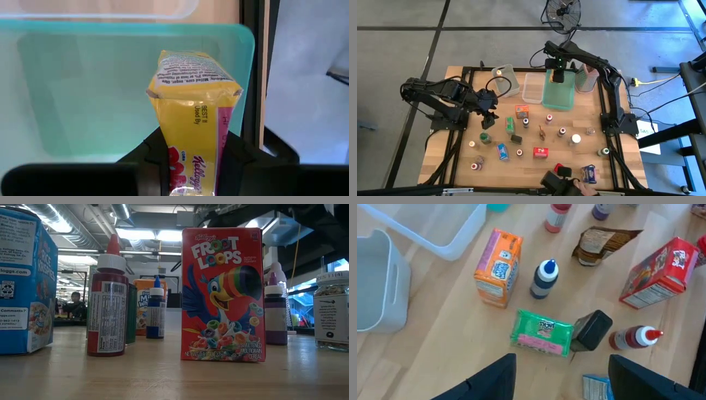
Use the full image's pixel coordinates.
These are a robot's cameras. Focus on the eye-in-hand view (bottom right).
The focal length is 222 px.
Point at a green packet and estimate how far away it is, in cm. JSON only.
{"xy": [542, 331], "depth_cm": 26.0}
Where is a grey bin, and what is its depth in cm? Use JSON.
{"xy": [359, 281], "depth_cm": 35.0}
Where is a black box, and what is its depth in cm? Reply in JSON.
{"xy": [591, 329], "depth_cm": 31.6}
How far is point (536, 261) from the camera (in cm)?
40.7
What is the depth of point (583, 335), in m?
0.313
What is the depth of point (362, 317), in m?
0.343
